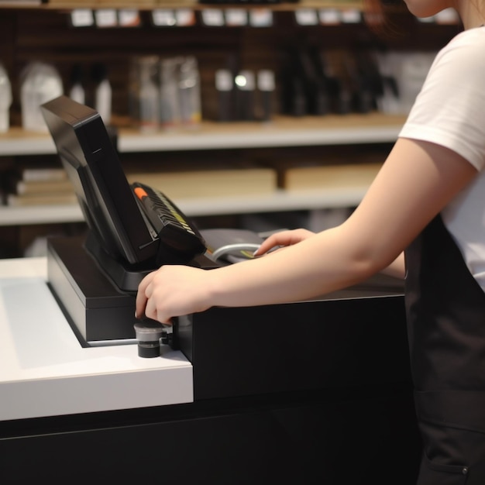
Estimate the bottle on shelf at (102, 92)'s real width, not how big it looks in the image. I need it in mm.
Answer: Roughly 53 mm.
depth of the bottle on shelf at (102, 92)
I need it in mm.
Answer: It's roughly 3947 mm from the lens.
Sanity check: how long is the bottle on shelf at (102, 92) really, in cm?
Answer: About 19 cm.
